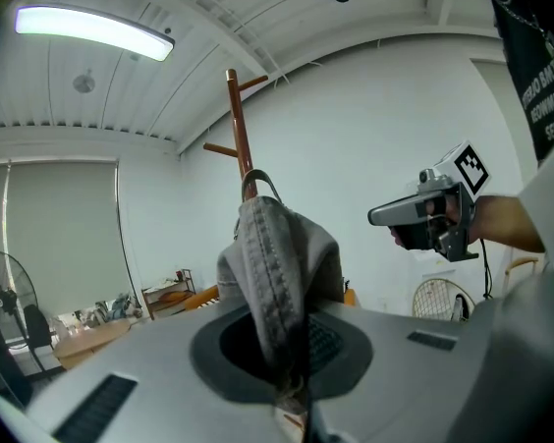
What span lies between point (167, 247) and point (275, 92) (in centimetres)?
250.8

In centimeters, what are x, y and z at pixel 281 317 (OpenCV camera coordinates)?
(0.2, 4.9, 6.8)

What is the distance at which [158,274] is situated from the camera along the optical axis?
67.38 inches

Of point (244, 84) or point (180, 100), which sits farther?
point (180, 100)

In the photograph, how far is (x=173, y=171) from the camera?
7.037ft

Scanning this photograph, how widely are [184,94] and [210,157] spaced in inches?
35.58

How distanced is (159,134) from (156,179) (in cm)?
73.1

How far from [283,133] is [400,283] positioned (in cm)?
174.6

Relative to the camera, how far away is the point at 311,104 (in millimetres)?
1187

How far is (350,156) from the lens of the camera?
110.1 centimetres

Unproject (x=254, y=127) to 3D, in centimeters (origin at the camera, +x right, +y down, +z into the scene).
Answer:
(-24.9, -107.8, 151.3)

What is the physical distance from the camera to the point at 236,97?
333mm

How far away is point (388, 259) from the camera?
102.2cm

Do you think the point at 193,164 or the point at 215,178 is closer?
the point at 215,178

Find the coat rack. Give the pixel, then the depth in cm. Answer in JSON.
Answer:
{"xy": [241, 127], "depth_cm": 33.6}

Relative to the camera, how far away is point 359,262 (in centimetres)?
115.7

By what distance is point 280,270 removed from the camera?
0.235 feet

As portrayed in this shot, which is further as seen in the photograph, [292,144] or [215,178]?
[215,178]
